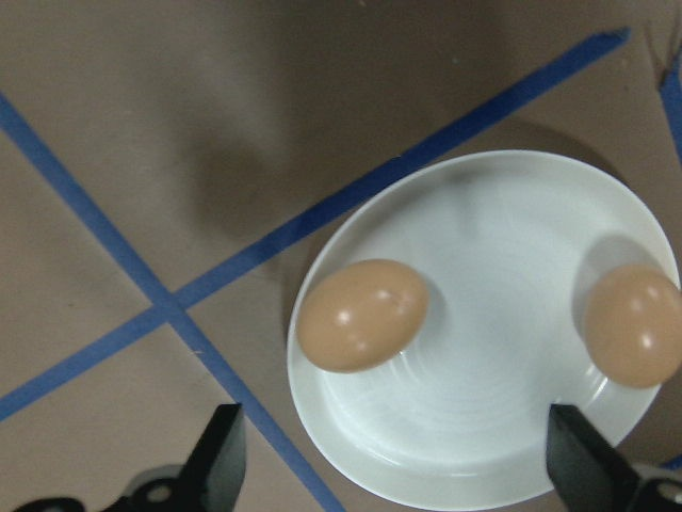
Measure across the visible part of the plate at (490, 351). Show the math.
Actual span ≈ 18.2 cm
Edges: (315, 444), (651, 213)
Apparent span = √((651 − 315)² + (444 − 213)²) = 408 px
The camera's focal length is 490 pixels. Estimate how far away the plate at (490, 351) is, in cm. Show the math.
Distance = focal length × actual span / apparent span = 490 × 18.2 / 408 = 21.9 cm
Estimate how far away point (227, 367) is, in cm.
23.6
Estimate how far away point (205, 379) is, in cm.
23.7
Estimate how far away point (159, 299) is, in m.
0.22
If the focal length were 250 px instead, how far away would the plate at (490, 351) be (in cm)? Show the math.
Distance = focal length × actual span / apparent span = 250 × 18.2 / 408 = 11.2 cm
